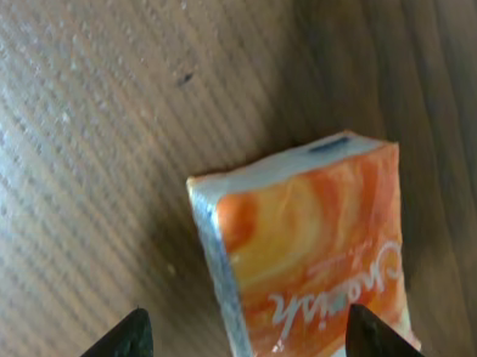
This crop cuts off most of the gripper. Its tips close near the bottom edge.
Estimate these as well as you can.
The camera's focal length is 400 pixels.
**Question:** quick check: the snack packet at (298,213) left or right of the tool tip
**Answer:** Right, judging by the image.

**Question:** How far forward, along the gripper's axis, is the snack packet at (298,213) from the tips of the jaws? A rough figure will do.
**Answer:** 10 millimeters forward.

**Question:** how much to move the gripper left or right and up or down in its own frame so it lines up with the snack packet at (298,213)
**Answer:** Move 13 millimeters right and 30 millimeters up.

